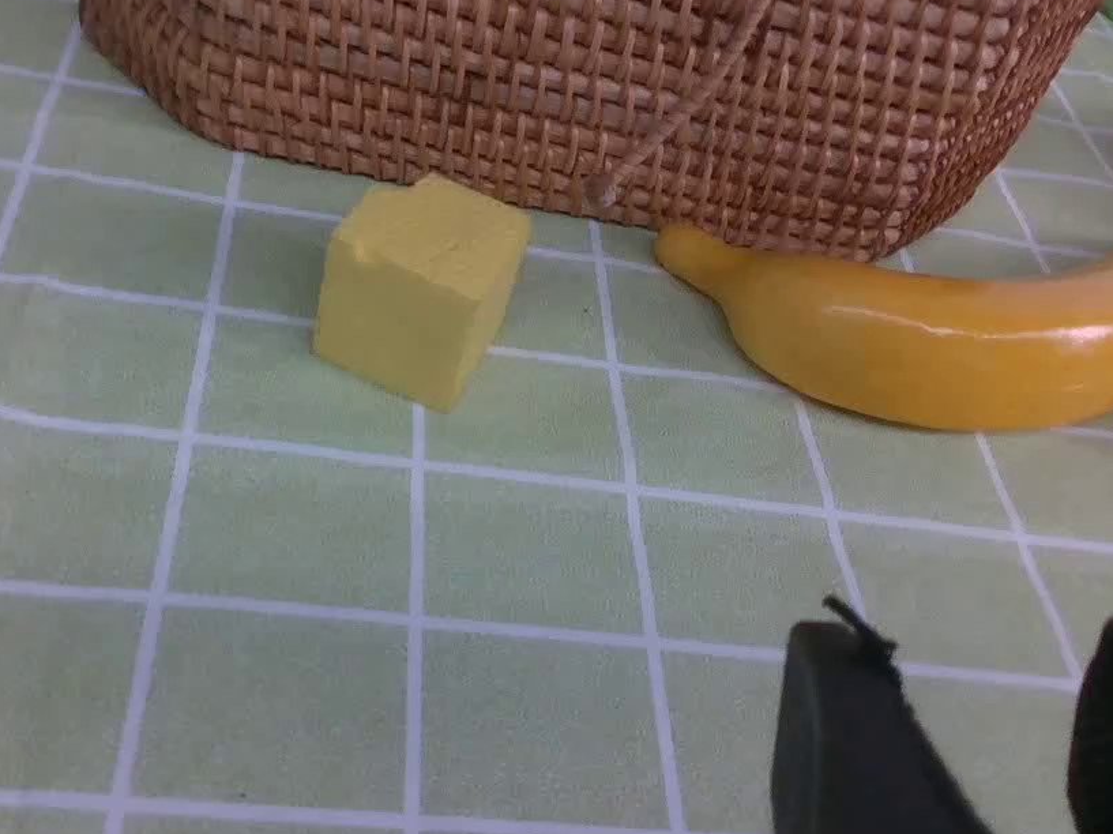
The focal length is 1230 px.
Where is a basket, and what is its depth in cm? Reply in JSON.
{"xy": [740, 63], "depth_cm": 28.1}
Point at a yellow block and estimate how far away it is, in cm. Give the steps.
Pixel: (424, 254)
Opposite edges: (373, 382), (457, 184)
Apparent size = √((457 − 373)² + (382 − 184)²) = 215 px
Actual size ≈ 4.7 cm
Depth = focal length × actual size / apparent size = 1230 × 4.7 / 215 = 26.9 cm
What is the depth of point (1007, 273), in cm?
37.3
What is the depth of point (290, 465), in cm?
25.1
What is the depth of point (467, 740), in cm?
21.9
